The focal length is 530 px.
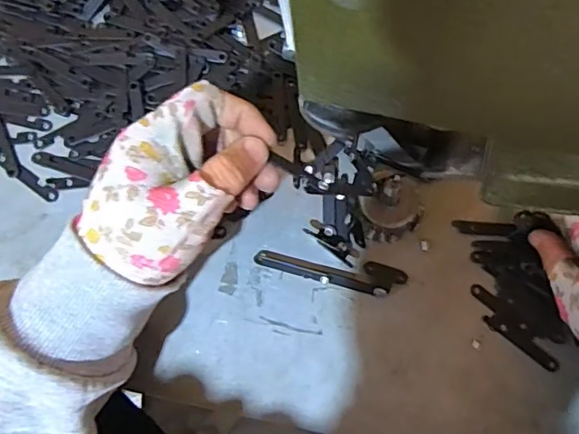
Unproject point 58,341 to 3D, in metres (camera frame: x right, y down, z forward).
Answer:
(-0.107, 0.059, 0.264)

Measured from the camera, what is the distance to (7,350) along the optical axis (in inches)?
10.00

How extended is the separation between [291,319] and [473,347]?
0.391ft

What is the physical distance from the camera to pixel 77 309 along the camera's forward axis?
0.260 metres

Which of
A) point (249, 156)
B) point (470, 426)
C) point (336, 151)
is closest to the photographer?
point (249, 156)

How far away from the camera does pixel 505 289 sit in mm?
343

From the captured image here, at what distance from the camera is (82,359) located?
0.901ft

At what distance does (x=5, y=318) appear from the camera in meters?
0.265

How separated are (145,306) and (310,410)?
0.127m

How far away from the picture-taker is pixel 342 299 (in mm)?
349

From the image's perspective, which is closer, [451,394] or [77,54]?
[451,394]

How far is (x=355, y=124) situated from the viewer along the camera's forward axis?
0.519 feet

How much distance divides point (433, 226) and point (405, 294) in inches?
2.01

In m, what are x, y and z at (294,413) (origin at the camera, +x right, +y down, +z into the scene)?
(0.004, 0.123, 0.337)

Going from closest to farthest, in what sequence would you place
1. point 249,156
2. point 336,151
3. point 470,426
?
point 249,156 < point 470,426 < point 336,151

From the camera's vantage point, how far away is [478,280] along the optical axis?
0.346 meters

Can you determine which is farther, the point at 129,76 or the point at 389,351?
the point at 129,76

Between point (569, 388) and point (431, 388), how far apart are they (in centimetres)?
8.8

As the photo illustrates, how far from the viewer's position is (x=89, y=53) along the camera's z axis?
0.390 metres

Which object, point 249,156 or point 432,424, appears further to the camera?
point 432,424

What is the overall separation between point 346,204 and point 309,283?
59 mm

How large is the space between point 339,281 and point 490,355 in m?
0.107

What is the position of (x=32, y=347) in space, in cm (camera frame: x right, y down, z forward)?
(-11.8, 6.0, 26.1)
